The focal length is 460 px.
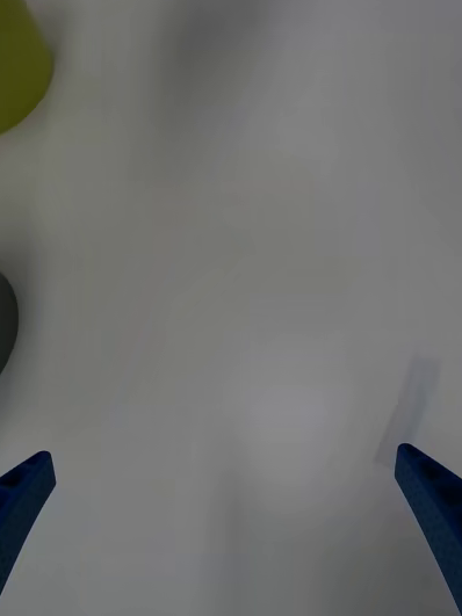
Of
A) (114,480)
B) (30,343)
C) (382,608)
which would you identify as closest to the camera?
(382,608)

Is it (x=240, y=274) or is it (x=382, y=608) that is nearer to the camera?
(x=382, y=608)

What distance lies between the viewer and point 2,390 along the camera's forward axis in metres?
0.398

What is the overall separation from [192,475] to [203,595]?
0.265 ft

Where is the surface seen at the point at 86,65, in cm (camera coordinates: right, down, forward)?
(-15.9, -26.7, 51.4)

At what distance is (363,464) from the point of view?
12.39 inches

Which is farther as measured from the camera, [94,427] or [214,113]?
[214,113]

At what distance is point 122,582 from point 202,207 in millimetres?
312

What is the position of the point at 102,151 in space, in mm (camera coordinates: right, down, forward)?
(-129, -158, 468)

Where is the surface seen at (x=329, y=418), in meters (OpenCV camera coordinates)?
(0.072, 0.081, 0.331)

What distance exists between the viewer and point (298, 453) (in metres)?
0.326

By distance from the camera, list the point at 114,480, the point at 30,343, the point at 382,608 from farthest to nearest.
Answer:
the point at 30,343 > the point at 114,480 > the point at 382,608

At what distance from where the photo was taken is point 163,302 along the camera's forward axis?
39.2cm

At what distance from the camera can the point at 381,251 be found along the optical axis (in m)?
0.370

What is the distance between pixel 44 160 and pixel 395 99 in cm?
34.8

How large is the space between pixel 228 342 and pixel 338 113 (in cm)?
23.7

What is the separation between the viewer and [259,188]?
0.414 metres

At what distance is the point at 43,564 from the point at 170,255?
0.266 metres

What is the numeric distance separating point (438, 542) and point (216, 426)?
9.51 inches

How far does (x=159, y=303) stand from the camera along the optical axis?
1.287ft

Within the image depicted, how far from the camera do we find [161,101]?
0.474 m

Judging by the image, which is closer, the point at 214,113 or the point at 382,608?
the point at 382,608

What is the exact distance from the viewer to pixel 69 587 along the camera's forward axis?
0.322m
